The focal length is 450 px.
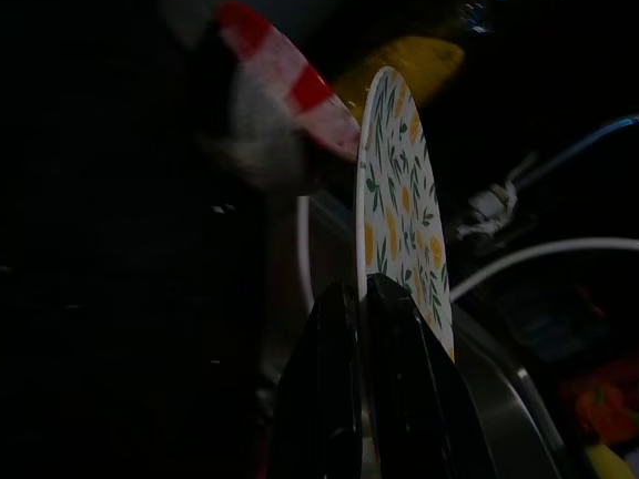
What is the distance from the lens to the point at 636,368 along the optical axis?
0.59 metres

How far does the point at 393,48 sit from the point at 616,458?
1.637ft

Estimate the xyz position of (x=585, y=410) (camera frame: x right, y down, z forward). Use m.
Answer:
(0.343, 0.221, 0.590)

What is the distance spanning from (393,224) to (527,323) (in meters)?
0.53

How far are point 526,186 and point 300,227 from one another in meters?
0.29

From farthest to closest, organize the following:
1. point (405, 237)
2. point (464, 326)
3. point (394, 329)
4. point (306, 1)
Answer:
1. point (464, 326)
2. point (306, 1)
3. point (405, 237)
4. point (394, 329)

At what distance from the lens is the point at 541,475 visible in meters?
0.53

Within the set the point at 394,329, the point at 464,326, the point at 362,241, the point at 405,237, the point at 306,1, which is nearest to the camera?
the point at 394,329

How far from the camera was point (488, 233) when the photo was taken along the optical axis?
19.43 inches

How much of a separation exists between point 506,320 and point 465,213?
199 mm

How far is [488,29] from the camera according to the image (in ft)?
1.33

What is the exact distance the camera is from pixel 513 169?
520 millimetres

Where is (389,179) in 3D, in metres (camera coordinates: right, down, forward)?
(0.027, -0.023, 0.171)

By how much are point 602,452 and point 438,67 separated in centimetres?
45.9

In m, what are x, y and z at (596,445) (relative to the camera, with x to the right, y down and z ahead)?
(0.318, 0.236, 0.527)

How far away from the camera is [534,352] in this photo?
632 mm

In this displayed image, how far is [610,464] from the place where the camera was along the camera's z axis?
50.2 cm

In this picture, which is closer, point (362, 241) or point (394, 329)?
point (394, 329)

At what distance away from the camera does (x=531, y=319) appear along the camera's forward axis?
2.012 ft

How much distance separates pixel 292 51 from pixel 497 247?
336mm

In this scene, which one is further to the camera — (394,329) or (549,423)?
(549,423)

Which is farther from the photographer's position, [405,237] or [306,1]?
[306,1]

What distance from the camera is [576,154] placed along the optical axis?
1.645ft
